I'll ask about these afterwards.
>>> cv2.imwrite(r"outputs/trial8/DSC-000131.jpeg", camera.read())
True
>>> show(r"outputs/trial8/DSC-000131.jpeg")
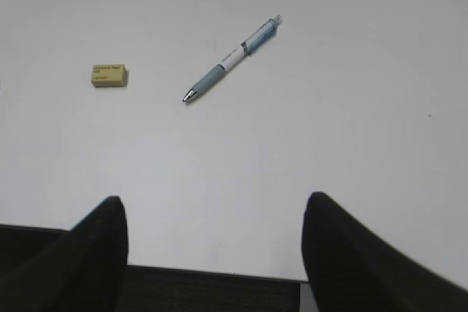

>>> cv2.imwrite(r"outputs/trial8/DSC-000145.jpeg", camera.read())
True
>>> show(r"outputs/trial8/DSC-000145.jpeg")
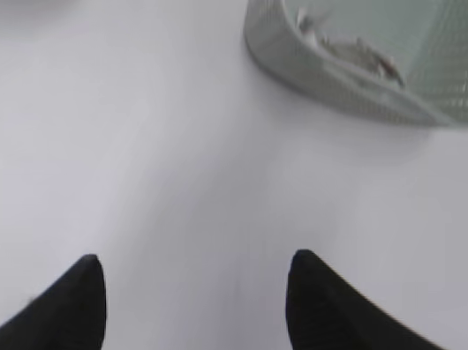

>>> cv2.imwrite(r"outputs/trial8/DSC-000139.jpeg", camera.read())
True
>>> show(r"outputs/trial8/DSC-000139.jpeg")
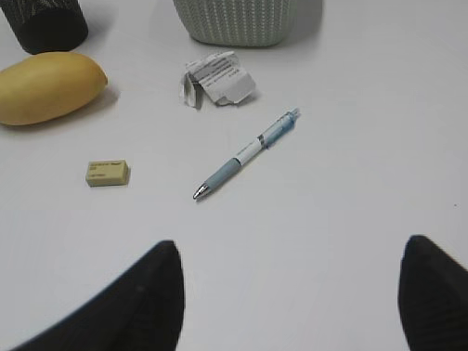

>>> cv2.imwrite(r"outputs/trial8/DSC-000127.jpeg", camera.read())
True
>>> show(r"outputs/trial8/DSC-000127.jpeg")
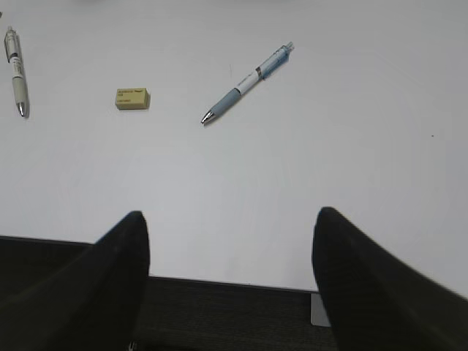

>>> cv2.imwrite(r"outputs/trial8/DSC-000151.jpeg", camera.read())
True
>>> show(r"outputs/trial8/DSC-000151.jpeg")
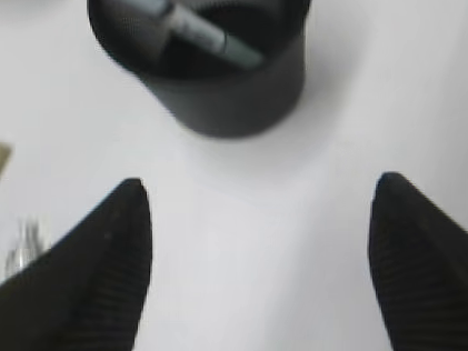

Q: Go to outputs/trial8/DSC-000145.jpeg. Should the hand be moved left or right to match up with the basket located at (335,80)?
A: Right, no doubt.
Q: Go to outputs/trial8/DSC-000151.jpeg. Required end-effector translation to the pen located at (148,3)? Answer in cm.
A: 4.4 centimeters left, 1.9 centimeters up and 12.0 centimeters forward.
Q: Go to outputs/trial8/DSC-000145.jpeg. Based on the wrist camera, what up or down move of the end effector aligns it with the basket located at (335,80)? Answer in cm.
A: The basket located at (335,80) is 3.4 centimeters up.
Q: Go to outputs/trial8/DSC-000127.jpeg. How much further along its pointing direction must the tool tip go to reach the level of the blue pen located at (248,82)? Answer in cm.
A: I'd say 29.1 centimeters.
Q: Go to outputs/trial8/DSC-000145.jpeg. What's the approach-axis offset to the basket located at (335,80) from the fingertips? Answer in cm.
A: About 12.7 centimeters, forward only.
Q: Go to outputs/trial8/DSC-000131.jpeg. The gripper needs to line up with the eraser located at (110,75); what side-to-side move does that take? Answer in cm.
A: It comes to 10.1 centimeters left.
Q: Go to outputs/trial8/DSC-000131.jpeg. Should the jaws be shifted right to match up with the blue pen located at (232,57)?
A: Yep
